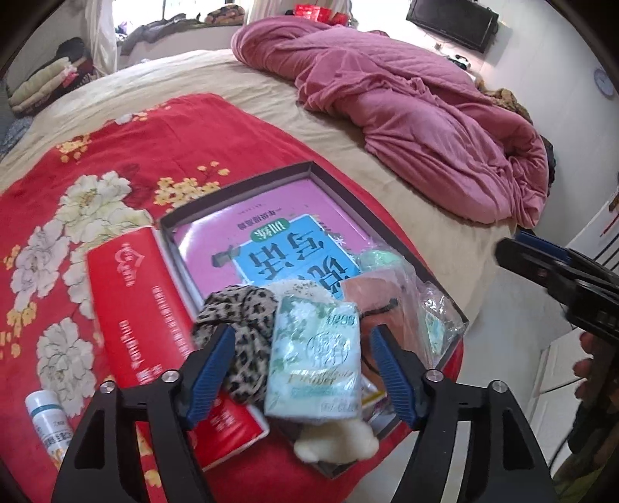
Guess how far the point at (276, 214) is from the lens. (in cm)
29.1 centimeters
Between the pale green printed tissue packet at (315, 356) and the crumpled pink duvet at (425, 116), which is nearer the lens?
The pale green printed tissue packet
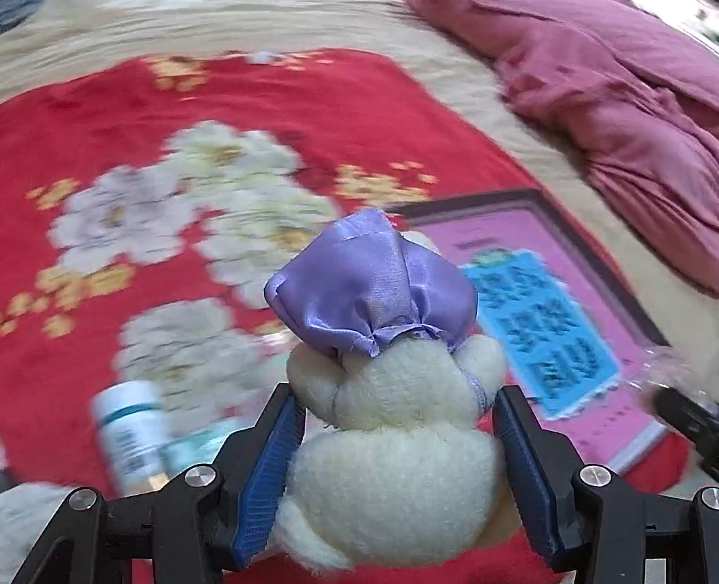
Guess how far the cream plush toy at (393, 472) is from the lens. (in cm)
8.8 centimeters
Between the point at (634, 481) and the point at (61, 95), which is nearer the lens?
The point at (634, 481)
